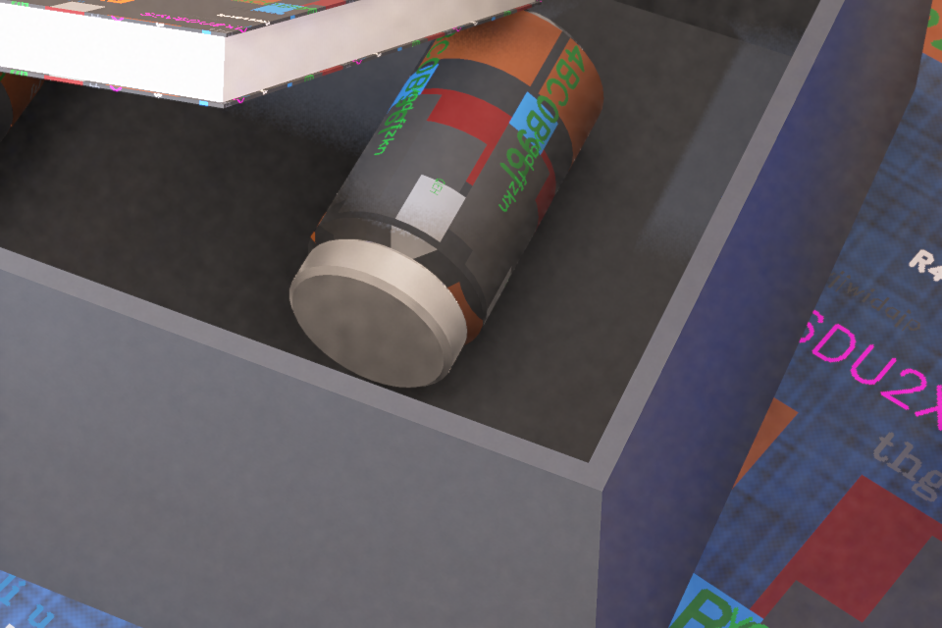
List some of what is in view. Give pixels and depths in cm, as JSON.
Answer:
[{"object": "jar", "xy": [446, 198], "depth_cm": 76.7}]

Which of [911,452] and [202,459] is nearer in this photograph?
[202,459]

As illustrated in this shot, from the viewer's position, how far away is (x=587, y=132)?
2.700 ft

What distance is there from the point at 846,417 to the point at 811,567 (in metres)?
0.057

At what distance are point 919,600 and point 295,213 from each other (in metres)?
0.246

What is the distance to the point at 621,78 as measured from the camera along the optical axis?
874 millimetres

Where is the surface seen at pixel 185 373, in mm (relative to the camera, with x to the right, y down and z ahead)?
(-71, 15, 617)

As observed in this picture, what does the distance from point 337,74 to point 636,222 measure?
0.124 m

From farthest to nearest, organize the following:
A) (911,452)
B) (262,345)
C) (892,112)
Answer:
1. (892,112)
2. (911,452)
3. (262,345)

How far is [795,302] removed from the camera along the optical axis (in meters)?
0.770

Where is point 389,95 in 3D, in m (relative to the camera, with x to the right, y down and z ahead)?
(-0.029, -0.077, 0.871)

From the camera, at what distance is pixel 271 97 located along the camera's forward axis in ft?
2.858

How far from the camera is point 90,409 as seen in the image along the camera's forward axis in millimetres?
655

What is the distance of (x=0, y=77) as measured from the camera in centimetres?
82.2

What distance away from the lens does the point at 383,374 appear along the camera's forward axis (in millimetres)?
788

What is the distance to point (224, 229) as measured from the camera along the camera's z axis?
83.7 cm

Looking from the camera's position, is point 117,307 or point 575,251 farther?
point 575,251

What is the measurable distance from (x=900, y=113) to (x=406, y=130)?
18.4cm
